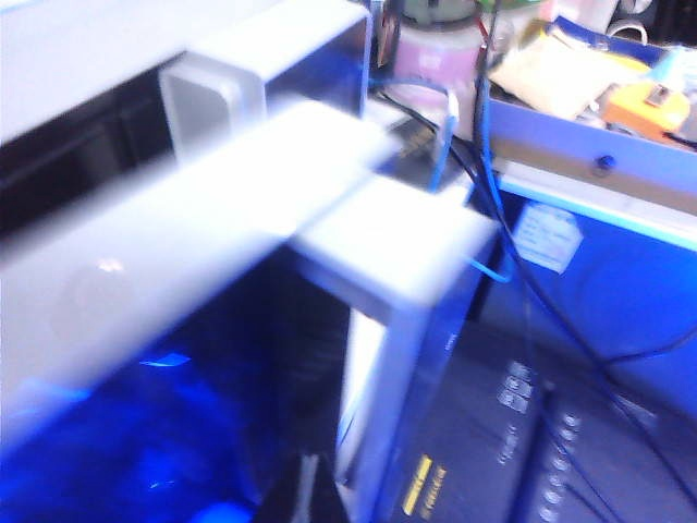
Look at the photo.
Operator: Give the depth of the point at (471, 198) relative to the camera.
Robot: 59.3 cm
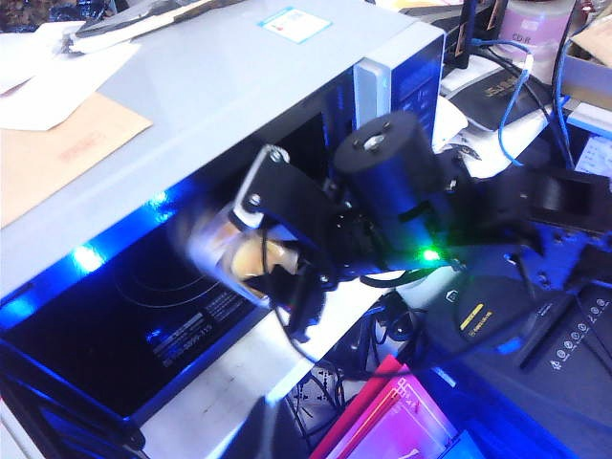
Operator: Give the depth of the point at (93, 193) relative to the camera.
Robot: 30.5 cm
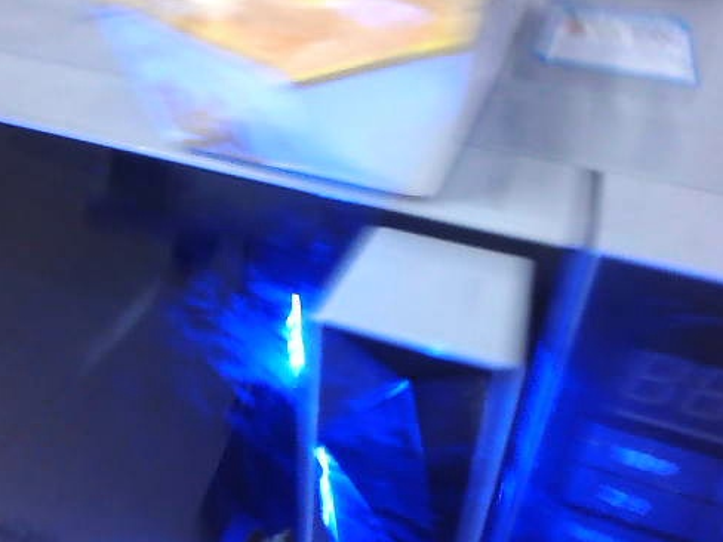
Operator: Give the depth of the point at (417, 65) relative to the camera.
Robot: 12.3 cm
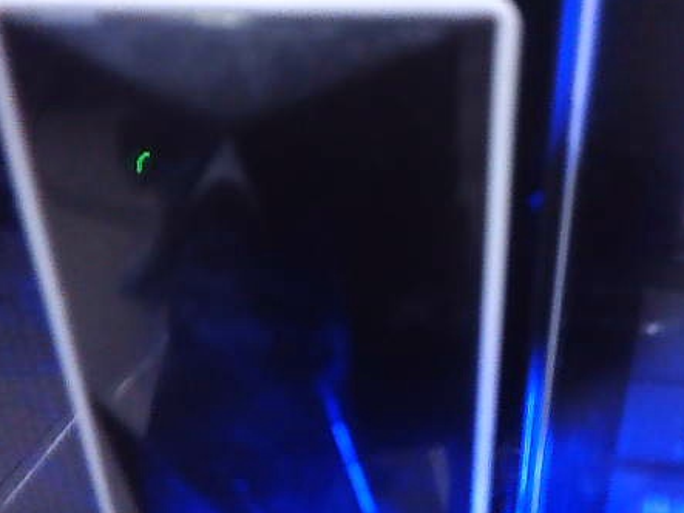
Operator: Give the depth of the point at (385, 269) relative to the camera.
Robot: 5.6 cm
